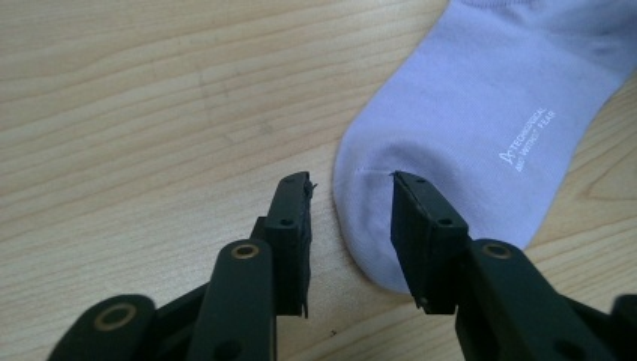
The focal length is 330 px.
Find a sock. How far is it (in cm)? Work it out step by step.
Position in the image: (473, 121)
Edge pixels: (394, 75), (563, 176)
Apparent span = √((563 - 394)² + (176 - 75)²) = 197 px
True span ≈ 8.3 cm
Distance = focal length · true span / apparent span = 330 · 8.3 / 197 = 13.9 cm
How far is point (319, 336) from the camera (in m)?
0.11
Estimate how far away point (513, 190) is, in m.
0.13
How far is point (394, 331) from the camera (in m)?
0.11
